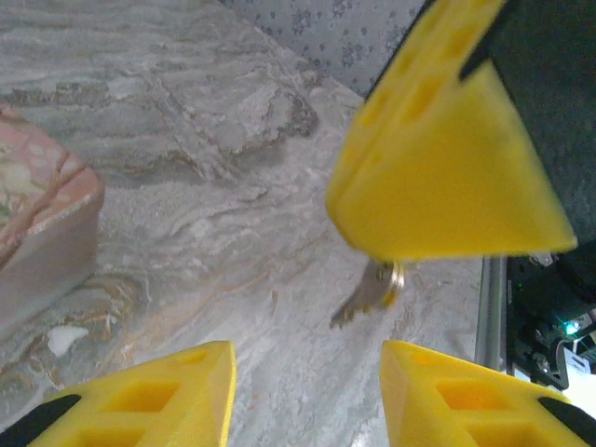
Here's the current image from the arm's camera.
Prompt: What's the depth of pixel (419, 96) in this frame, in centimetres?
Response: 6.8 centimetres

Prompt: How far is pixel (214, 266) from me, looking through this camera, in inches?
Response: 12.0 inches

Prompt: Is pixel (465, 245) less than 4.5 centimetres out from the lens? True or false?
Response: false

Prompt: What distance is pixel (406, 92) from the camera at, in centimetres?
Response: 7.4 centimetres

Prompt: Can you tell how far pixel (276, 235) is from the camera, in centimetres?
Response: 35.6 centimetres

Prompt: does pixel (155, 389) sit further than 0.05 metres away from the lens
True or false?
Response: true

